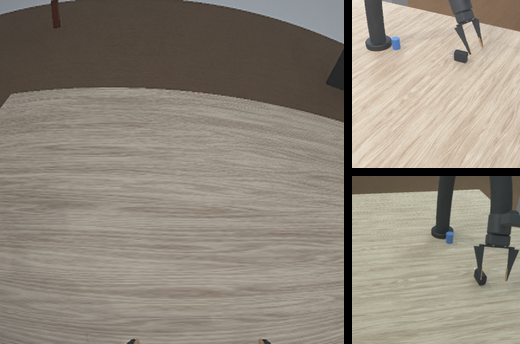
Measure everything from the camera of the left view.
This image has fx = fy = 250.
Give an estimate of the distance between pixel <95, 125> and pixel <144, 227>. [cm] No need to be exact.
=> 15
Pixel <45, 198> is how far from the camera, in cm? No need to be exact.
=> 23
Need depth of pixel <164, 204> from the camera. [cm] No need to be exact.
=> 23
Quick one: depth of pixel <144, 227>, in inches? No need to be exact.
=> 8
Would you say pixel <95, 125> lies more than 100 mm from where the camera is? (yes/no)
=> yes
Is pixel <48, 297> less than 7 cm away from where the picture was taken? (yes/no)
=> no
